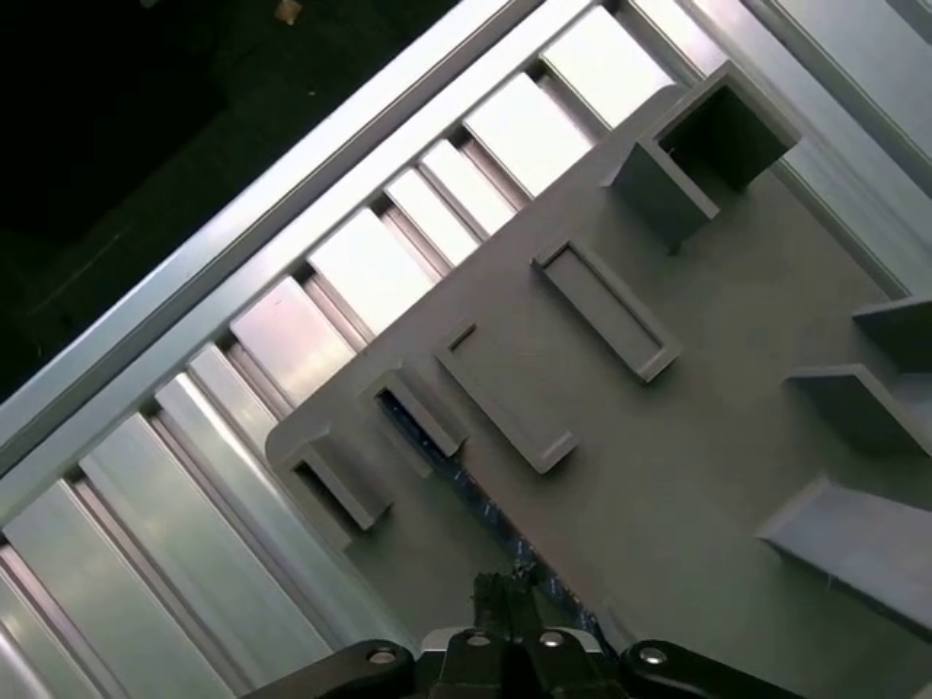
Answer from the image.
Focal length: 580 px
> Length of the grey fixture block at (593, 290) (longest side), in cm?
5.6 cm
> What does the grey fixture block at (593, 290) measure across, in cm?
1.8 cm
